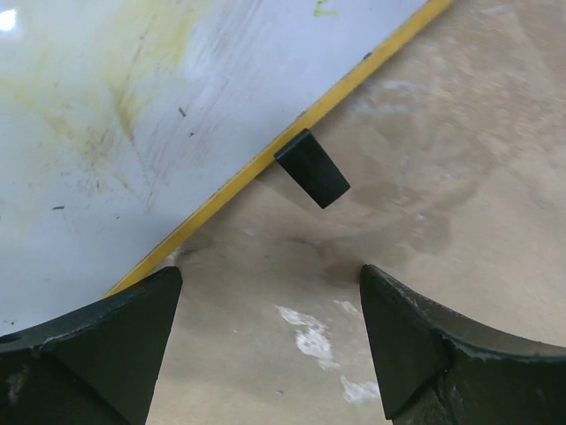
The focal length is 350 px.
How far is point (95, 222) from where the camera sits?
0.143 m

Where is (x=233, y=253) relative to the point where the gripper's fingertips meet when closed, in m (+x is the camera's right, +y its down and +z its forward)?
(-0.015, -0.008, 0.001)

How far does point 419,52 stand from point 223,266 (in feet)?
0.385

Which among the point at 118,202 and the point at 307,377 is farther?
the point at 307,377

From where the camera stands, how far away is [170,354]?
0.161 m

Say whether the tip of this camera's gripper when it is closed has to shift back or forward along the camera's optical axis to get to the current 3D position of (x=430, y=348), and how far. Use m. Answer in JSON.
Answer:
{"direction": "back", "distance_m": 0.069}

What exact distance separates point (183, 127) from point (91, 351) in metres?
0.085

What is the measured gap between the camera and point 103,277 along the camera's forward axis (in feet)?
0.490

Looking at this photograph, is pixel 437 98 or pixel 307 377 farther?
pixel 307 377

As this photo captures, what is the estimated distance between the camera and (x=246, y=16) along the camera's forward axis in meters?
0.124

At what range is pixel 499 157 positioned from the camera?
140mm

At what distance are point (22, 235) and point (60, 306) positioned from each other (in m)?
0.035

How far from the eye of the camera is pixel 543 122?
137 millimetres

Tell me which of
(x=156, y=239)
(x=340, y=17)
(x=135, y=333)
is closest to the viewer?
(x=135, y=333)

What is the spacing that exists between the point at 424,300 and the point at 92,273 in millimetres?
134

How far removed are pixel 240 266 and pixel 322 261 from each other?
36mm

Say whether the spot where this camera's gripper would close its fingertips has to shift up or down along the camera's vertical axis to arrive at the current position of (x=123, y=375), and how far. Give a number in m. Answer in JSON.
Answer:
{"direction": "down", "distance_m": 0.020}

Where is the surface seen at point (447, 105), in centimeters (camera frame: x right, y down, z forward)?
(6.3, -4.4, 13.6)

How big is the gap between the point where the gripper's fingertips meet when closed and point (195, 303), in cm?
3.7

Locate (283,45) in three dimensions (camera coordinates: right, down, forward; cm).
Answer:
(-0.1, -6.3, 12.8)

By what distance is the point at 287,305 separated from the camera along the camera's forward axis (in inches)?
6.10

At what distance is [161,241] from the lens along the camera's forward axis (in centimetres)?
14.6

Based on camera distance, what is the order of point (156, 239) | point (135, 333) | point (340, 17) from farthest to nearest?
1. point (156, 239)
2. point (340, 17)
3. point (135, 333)

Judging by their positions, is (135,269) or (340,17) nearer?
(340,17)

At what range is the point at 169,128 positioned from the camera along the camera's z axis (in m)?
0.133

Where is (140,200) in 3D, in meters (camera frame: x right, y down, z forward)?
(-0.060, -0.006, 0.141)

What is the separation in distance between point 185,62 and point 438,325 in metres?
0.121
